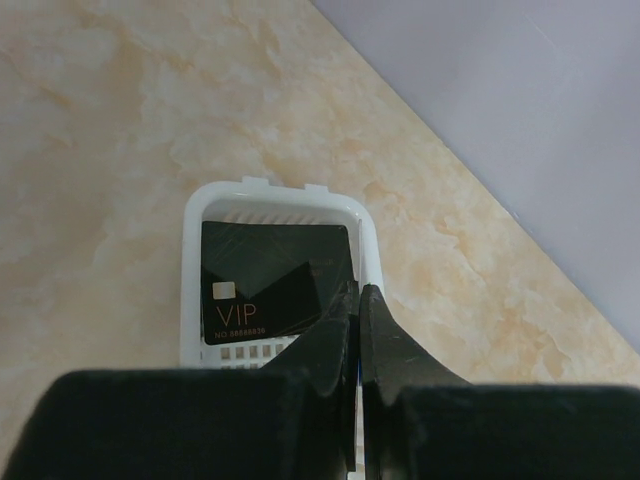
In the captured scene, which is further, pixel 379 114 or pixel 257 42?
pixel 379 114

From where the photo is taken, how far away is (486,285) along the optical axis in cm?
33.1

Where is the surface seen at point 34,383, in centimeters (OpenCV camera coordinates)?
(-12.8, 6.5, 20.4)

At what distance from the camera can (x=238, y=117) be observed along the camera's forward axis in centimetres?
28.8

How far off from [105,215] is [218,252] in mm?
65

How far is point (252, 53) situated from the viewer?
0.309m

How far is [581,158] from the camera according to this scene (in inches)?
11.92

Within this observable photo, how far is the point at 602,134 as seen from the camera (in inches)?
11.10

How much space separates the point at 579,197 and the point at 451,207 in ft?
0.331

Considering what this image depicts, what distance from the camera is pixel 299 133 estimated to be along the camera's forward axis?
30.4cm

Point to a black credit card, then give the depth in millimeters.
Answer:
[267,275], 235 millimeters

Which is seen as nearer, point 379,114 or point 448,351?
point 448,351

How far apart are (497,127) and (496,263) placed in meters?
0.109

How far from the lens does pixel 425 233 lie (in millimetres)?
323

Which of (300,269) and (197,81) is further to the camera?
(197,81)

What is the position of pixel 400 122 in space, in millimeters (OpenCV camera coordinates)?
(66, -96, 347)

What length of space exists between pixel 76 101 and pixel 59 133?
2.2 cm

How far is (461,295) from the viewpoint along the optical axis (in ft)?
1.045

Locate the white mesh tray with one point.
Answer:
[267, 192]
